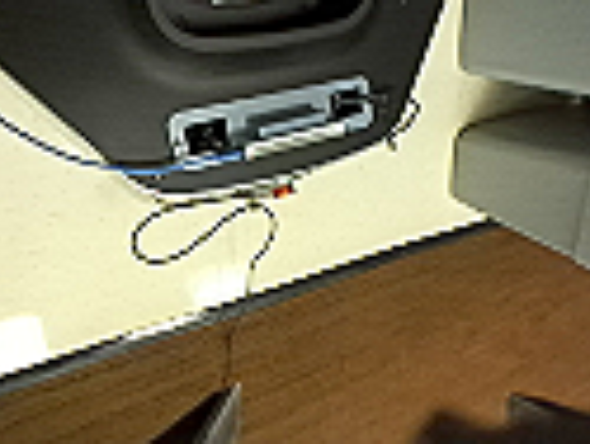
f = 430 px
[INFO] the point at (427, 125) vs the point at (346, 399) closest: the point at (427, 125)
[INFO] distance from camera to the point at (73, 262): 75.7 centimetres
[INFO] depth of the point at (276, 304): 99.3 centimetres
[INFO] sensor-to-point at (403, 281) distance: 115.4 centimetres
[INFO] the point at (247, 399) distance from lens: 103.0 centimetres
